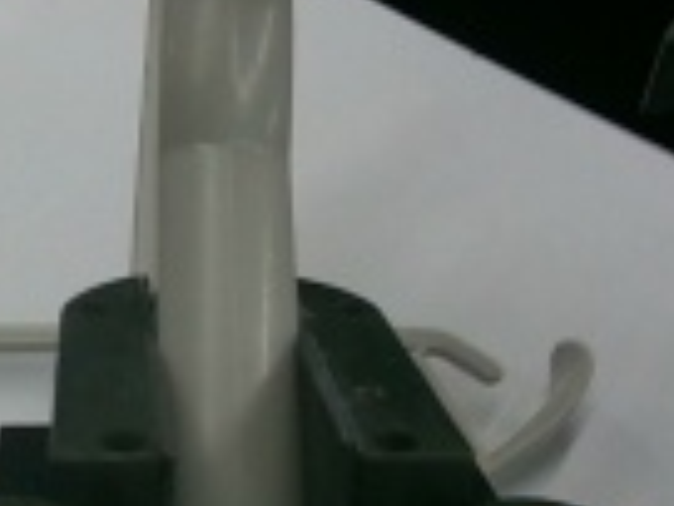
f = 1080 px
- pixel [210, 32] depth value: 12.4 cm.
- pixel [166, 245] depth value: 10.9 cm.
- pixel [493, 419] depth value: 41.7 cm.
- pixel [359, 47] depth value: 59.1 cm.
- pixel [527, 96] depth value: 60.1 cm.
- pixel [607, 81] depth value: 107.7 cm.
